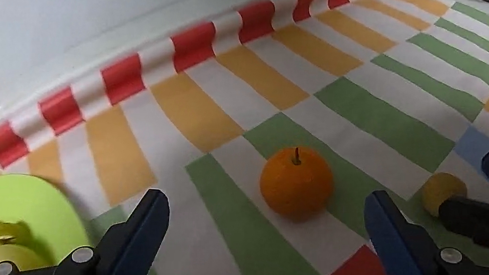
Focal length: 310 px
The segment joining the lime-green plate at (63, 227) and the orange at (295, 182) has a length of 142 millimeters.
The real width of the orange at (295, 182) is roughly 39 millimeters.
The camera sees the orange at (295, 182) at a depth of 153 millimeters.
